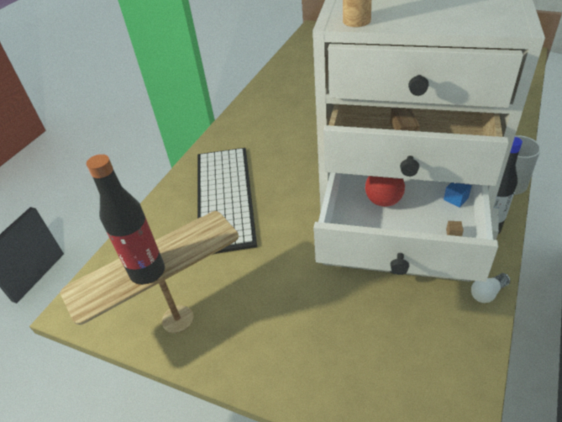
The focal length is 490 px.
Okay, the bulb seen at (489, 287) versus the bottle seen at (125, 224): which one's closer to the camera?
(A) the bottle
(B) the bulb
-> A
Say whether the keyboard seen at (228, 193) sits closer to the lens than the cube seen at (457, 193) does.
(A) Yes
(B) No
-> B
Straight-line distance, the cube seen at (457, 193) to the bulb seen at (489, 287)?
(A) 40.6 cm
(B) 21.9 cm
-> B
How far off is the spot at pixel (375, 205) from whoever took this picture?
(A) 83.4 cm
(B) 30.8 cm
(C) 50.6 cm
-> A
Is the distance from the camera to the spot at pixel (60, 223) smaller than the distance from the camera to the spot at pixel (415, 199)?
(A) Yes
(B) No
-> B
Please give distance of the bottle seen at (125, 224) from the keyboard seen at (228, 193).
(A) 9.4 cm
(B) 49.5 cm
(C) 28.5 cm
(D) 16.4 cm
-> B
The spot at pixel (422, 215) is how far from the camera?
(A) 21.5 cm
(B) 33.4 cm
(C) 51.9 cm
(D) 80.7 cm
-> D
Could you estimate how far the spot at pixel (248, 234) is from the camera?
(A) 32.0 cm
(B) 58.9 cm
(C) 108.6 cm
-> C
